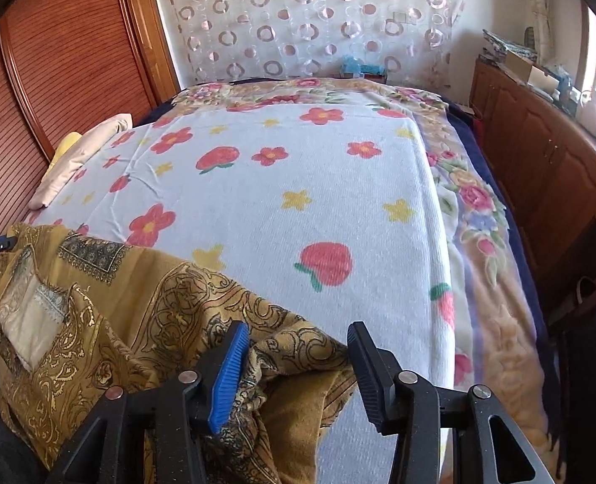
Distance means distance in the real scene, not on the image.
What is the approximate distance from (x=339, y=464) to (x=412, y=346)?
0.267 ft

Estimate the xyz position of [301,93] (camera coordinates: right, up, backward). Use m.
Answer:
(0.017, 0.690, -1.061)

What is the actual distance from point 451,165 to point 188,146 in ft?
2.215

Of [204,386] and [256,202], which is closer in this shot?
[204,386]

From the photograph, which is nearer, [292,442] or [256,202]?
[292,442]

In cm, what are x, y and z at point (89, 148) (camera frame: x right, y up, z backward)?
(-43.1, 20.7, -38.2)

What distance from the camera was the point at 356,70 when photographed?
1.467 metres

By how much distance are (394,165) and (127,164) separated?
35.2cm

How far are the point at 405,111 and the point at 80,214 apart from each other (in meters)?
1.079

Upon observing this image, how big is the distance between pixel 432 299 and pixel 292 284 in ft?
0.316

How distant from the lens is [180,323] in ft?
0.418

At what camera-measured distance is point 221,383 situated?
70 mm

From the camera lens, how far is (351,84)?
1.108 meters

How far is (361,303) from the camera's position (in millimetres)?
158

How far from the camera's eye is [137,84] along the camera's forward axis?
98.9 centimetres

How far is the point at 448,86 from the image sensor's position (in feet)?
4.624

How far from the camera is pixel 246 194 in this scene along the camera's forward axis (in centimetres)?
22.4

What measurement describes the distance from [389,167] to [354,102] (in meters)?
0.894

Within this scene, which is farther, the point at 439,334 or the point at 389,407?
the point at 439,334

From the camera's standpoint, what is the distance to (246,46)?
156.6cm

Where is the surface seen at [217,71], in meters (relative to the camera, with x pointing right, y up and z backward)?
(-0.668, 1.446, -1.761)

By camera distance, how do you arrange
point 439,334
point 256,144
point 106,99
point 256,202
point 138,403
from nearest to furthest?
point 138,403, point 439,334, point 256,202, point 256,144, point 106,99

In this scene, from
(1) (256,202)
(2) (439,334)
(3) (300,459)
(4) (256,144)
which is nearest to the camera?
(3) (300,459)
